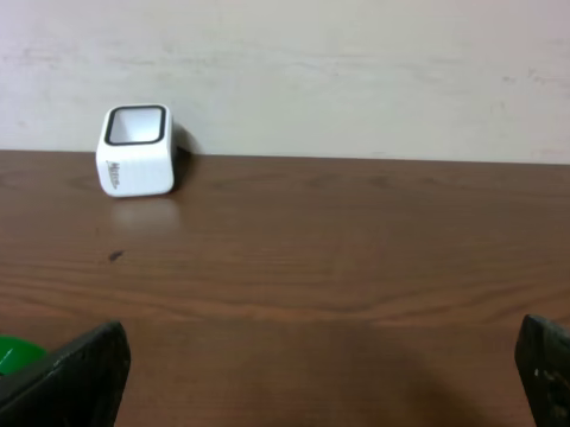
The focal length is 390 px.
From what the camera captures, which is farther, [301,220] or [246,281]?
[301,220]

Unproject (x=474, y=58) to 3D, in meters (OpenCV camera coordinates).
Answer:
(0.266, -0.218, 0.518)

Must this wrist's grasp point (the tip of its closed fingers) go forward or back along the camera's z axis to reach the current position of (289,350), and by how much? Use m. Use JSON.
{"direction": "forward", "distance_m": 0.201}

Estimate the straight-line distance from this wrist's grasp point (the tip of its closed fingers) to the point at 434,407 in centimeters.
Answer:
20.4

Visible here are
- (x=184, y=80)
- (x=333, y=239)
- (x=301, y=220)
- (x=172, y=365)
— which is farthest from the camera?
(x=184, y=80)

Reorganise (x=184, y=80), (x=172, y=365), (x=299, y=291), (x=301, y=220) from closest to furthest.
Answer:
(x=172, y=365) < (x=299, y=291) < (x=301, y=220) < (x=184, y=80)

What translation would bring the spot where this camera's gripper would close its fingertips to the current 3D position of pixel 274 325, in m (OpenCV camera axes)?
(-0.015, 0.057, 0.223)

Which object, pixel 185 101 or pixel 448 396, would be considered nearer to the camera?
pixel 448 396

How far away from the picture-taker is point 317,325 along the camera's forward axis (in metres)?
0.315

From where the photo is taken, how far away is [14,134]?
642 millimetres

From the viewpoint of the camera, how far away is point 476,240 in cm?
41.0

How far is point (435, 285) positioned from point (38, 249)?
40.2 centimetres

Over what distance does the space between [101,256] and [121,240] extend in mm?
30

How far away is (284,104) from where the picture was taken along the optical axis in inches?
22.77

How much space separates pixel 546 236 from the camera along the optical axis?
412mm

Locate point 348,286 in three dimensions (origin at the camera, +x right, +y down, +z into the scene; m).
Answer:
(0.059, 0.067, 0.353)

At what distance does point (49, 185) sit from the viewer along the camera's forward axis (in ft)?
1.789

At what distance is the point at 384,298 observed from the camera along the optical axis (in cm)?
33.9

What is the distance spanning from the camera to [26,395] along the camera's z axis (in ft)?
0.226

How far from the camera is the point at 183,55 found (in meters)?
0.555

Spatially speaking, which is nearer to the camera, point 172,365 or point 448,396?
point 448,396

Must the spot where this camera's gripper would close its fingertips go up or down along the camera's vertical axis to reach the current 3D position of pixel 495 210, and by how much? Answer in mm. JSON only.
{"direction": "up", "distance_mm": 38}

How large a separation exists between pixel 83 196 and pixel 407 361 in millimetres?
442

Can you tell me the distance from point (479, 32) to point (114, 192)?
1.728 feet

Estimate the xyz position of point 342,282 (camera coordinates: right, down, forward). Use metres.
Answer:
(0.054, 0.065, 0.358)

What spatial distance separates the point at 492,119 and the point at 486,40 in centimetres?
11.5

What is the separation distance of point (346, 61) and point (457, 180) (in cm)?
23.4
